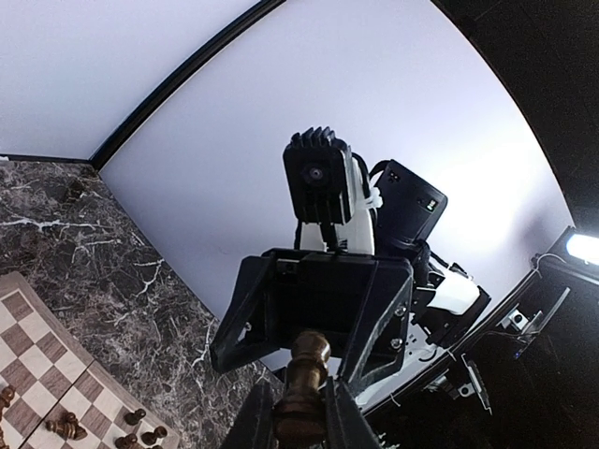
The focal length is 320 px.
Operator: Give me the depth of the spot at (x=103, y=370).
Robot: 12.1 in.
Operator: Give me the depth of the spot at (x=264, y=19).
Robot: 27.0 in.
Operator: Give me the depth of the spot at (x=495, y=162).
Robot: 27.6 in.
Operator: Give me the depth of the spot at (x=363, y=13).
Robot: 26.5 in.
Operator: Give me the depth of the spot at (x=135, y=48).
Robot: 19.6 in.
